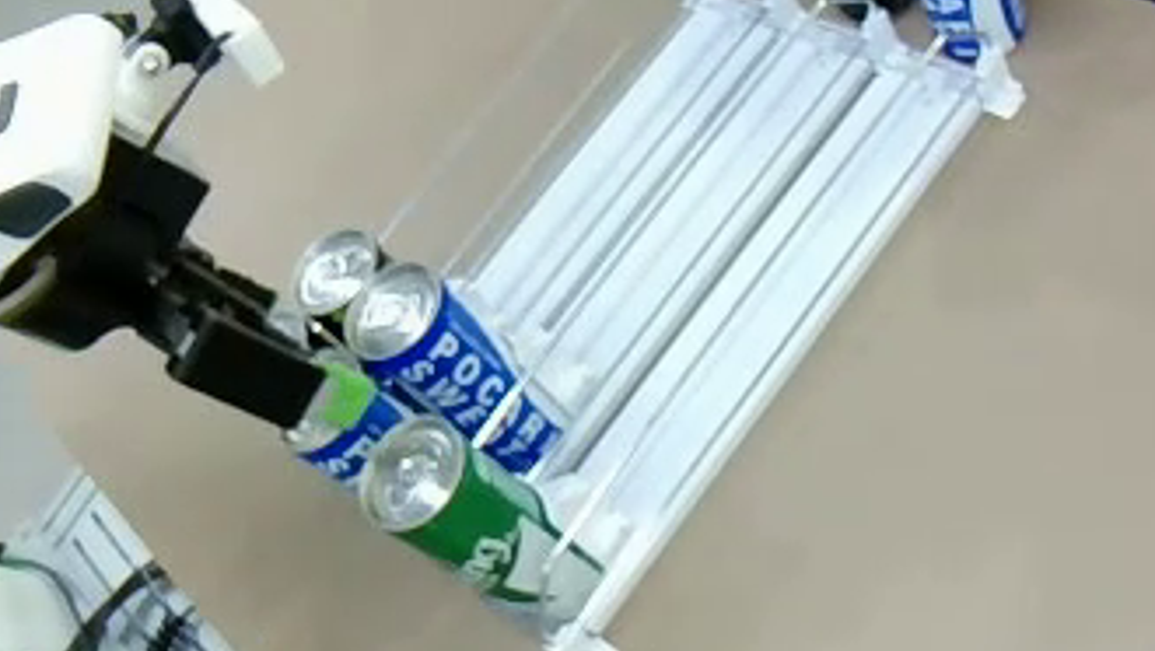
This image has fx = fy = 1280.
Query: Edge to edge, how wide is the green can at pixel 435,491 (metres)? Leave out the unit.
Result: 0.046
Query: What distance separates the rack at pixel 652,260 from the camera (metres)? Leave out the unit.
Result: 0.693
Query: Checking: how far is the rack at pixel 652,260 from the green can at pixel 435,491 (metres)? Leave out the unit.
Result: 0.234
